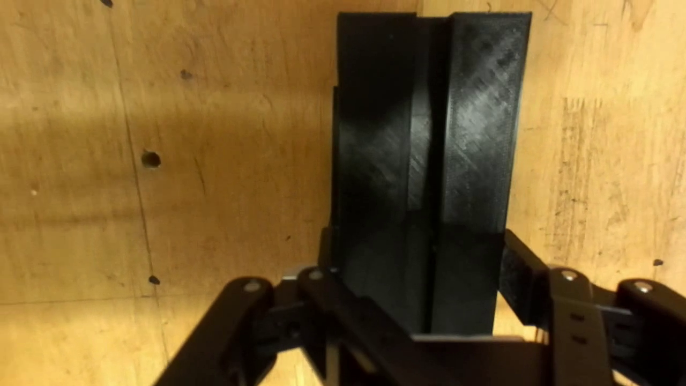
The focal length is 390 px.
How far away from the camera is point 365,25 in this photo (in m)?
0.127

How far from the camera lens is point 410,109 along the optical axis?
134 mm

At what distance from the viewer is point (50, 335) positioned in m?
0.234

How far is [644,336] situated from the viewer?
0.112 metres

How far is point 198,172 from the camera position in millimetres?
214

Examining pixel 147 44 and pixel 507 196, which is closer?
pixel 507 196

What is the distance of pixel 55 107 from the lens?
0.657ft

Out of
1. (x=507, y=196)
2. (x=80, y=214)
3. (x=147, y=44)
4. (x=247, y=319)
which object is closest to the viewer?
(x=247, y=319)

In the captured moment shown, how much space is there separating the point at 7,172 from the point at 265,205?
135 mm

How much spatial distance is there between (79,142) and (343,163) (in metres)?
0.155

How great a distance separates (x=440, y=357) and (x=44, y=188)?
22.3 centimetres

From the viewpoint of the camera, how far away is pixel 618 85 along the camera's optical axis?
213mm

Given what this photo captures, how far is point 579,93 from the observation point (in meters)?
0.213

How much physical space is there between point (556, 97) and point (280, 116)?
0.149 meters

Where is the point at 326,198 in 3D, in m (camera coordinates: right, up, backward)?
(-0.010, -0.002, -0.222)

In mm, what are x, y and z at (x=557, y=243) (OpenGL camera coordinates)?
(128, -29, -237)

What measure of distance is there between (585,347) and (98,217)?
23.1cm

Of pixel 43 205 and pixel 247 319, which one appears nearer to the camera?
pixel 247 319

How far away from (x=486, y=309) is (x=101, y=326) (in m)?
0.219

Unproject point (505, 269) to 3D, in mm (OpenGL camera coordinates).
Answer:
(61, -28, -149)

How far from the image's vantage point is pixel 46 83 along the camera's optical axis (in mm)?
197

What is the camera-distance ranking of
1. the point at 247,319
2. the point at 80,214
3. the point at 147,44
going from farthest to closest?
the point at 80,214, the point at 147,44, the point at 247,319
